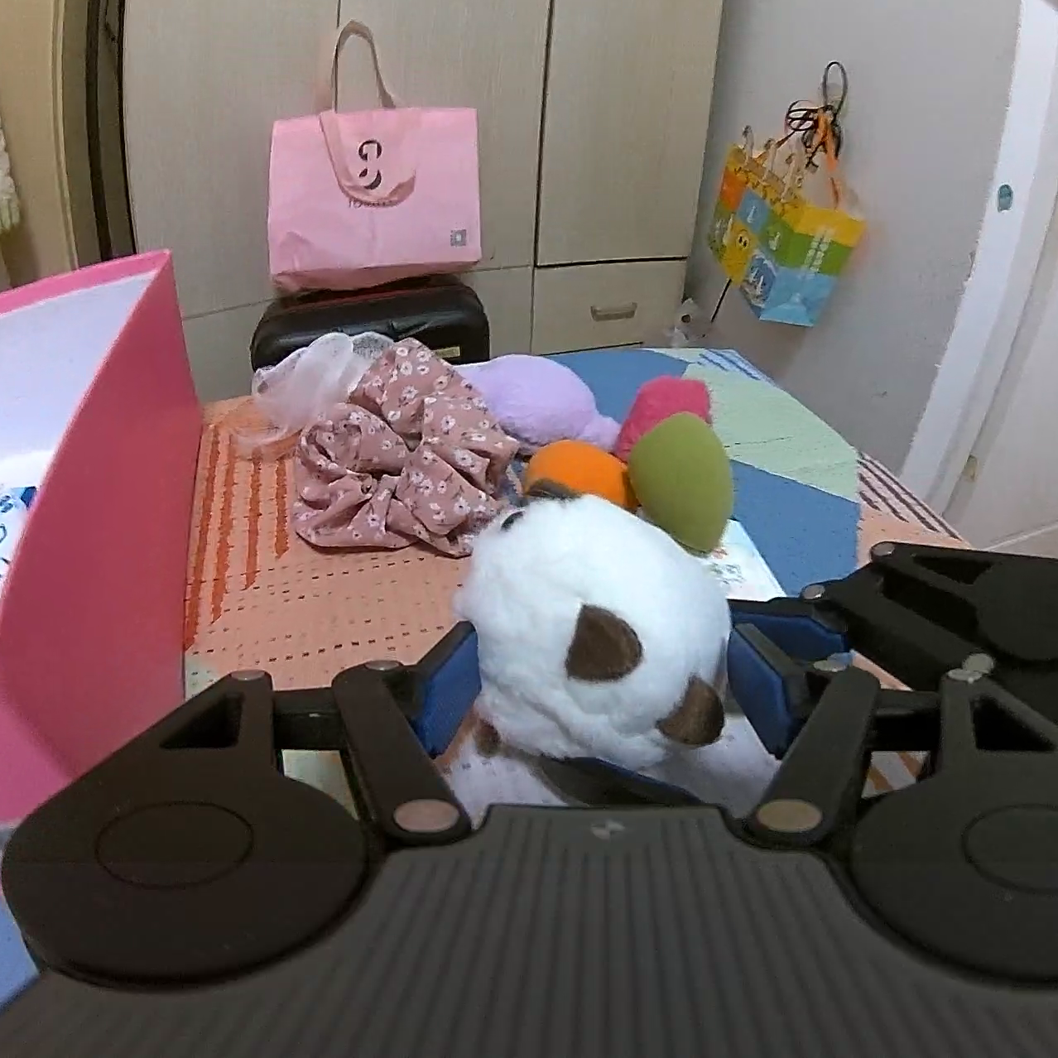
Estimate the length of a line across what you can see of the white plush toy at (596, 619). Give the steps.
True size: about 6.4 cm
Opposite edges: (576, 756), (614, 505)
Size in pixels = sqrt((614 - 576)^2 + (756 - 505)^2) = 254 px
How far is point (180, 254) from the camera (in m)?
0.761
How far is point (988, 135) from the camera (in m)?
0.549
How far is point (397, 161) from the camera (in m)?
0.773
